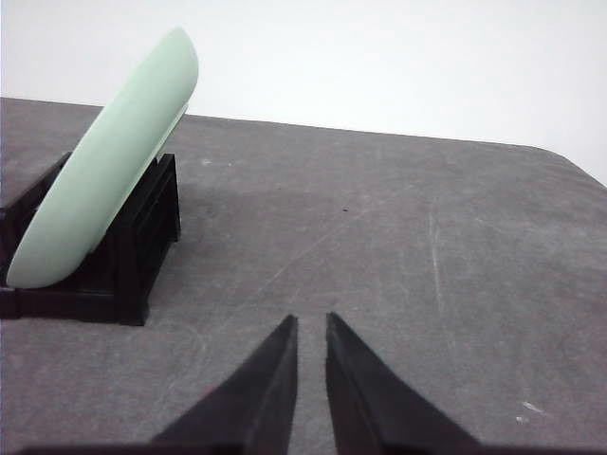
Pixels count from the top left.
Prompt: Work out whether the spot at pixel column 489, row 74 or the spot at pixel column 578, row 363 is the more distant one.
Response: the spot at pixel column 489, row 74

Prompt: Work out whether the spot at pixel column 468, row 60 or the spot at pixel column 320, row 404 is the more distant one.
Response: the spot at pixel column 468, row 60

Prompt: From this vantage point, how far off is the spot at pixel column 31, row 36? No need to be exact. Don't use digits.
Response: sixty-four centimetres

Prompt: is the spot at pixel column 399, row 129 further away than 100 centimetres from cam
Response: no

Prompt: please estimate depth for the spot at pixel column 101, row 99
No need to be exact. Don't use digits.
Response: sixty-eight centimetres

